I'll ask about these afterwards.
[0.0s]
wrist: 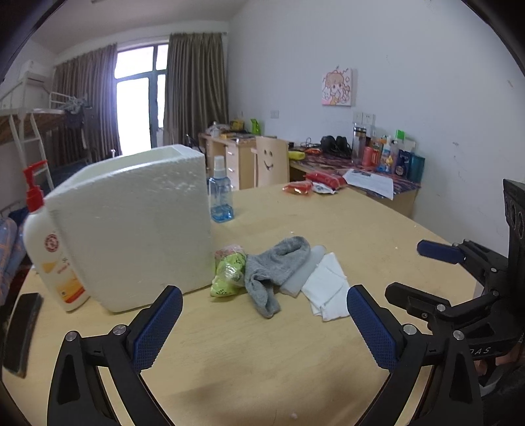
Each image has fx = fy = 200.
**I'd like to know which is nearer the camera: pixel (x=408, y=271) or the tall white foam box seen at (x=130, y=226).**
The tall white foam box seen at (x=130, y=226)

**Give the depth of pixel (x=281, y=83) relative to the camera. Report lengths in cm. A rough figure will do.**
166 centimetres

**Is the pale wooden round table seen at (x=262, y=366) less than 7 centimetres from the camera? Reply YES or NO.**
NO

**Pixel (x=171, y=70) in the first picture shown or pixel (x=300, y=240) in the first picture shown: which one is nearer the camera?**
Pixel (x=300, y=240) in the first picture shown

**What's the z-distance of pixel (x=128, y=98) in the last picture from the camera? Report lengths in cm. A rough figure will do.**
233 centimetres

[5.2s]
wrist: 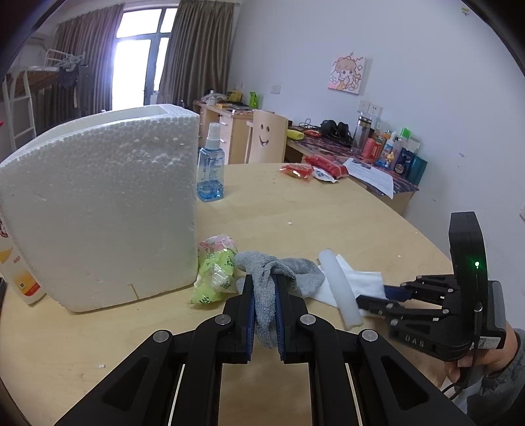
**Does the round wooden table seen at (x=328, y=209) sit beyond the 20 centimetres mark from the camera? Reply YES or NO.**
YES

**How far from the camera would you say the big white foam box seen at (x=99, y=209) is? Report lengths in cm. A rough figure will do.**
10 centimetres

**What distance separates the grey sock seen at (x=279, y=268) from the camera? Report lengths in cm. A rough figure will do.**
11 centimetres

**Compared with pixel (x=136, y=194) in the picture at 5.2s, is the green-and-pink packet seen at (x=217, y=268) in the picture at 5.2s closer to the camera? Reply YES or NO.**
NO

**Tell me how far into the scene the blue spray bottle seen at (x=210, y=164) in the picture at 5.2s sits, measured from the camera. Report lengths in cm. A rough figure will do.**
29 centimetres

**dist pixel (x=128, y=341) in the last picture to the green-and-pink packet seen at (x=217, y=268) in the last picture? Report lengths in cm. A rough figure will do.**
11 centimetres

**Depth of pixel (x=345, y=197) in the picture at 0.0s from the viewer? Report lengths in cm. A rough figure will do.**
54 centimetres

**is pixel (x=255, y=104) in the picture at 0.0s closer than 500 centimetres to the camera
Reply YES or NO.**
YES

